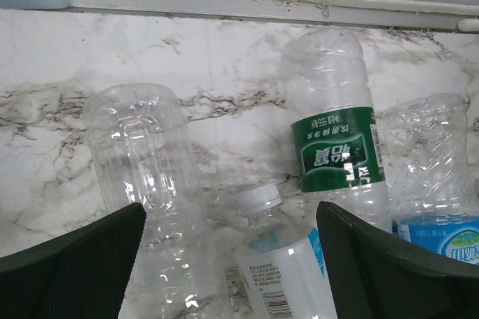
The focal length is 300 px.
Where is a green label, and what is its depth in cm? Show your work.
Location: (335, 135)
Edge pixels: (297, 156), (378, 142)
Apparent size = sqrt((378 - 297)^2 + (156 - 142)^2) = 82 px
Actual size: about 5.9 cm
Depth = focal length * actual size / apparent size = 300 * 5.9 / 82 = 21.6 cm
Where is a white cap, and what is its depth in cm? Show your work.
Location: (259, 198)
Edge pixels: (240, 205), (278, 192)
Apparent size = sqrt((278 - 240)^2 + (205 - 192)^2) = 40 px
Actual size: about 2.8 cm
Depth = focal length * actual size / apparent size = 300 * 2.8 / 40 = 21.0 cm
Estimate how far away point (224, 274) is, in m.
0.24
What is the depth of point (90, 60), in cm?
23.3
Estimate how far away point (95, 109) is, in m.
0.23
